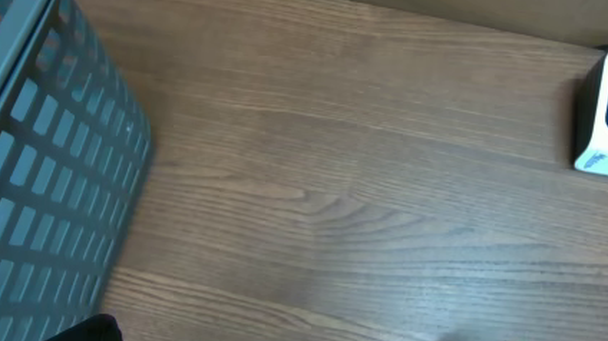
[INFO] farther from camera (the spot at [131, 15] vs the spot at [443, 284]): The spot at [131, 15]
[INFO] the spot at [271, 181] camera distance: 53 cm
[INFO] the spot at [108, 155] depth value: 43 cm
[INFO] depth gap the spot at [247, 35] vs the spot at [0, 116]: 32 cm
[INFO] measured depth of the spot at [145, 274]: 51 cm
